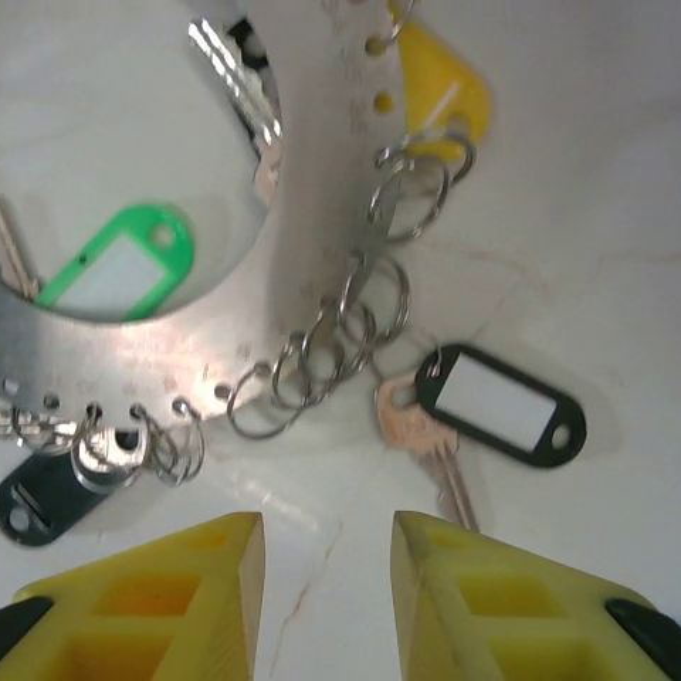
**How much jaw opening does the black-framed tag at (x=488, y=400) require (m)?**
0.021 m

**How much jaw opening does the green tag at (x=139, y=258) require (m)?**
0.022 m

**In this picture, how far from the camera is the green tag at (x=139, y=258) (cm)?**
13.8 cm

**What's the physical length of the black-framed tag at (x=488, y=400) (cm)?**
4.8 cm

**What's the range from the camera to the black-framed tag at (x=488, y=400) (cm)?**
14.5 cm

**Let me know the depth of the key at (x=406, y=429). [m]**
0.147 m

